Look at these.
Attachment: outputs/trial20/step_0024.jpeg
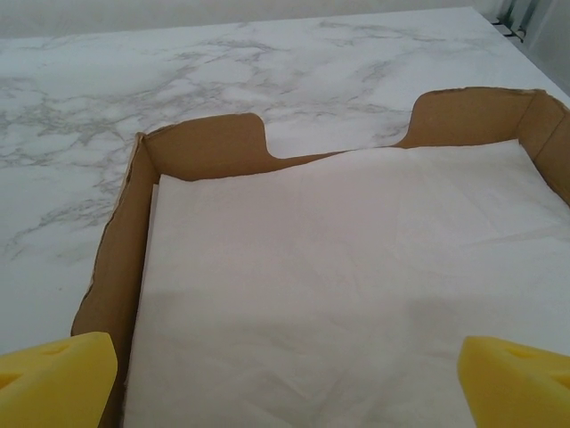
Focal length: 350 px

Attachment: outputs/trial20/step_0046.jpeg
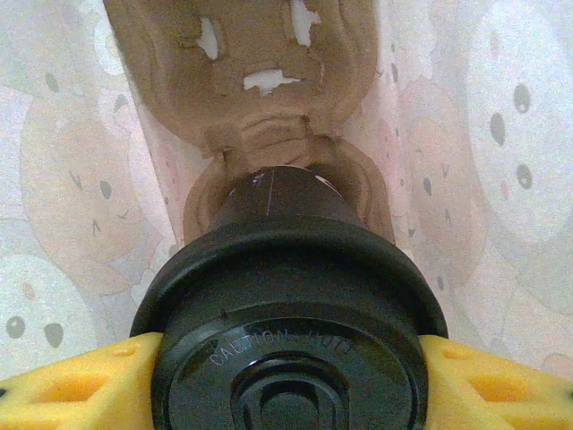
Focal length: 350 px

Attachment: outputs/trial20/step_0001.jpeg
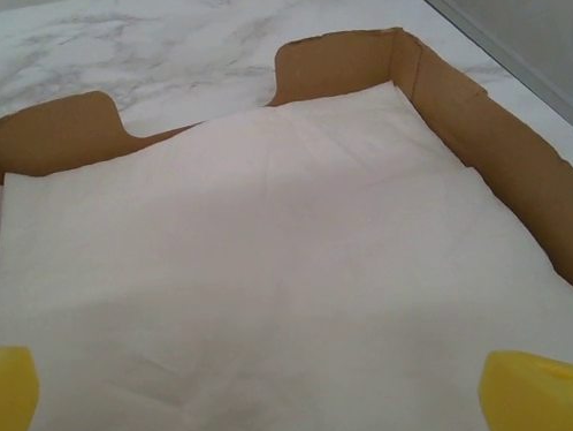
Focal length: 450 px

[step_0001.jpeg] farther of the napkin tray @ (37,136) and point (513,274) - the napkin tray @ (37,136)
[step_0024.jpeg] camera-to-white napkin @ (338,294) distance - 14.3 centimeters
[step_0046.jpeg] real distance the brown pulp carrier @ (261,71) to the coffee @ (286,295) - 13.6 centimeters
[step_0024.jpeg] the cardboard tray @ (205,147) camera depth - 18.0 centimeters
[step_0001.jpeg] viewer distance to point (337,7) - 35.9 centimeters
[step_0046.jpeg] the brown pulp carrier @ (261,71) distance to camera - 17.3 centimeters
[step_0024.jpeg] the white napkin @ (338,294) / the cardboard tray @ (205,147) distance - 9.9 centimeters
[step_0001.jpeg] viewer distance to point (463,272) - 16.8 centimeters
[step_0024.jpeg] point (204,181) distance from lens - 18.9 centimeters
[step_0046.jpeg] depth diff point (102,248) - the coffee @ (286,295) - 6.2 centimeters
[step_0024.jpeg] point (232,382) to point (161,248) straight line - 6.7 centimeters
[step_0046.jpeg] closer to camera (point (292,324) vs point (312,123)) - point (292,324)
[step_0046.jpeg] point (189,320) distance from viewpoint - 7.4 centimeters
